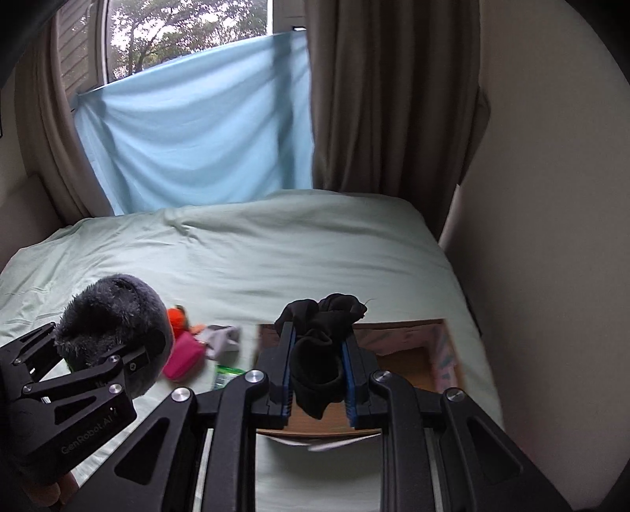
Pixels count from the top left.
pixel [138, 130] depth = 75.7 centimetres
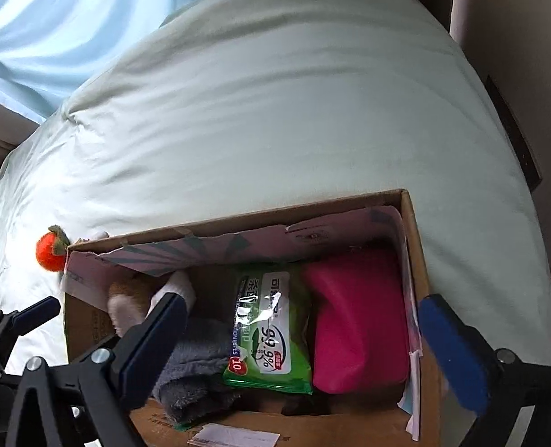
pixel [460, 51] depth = 23.4 centimetres
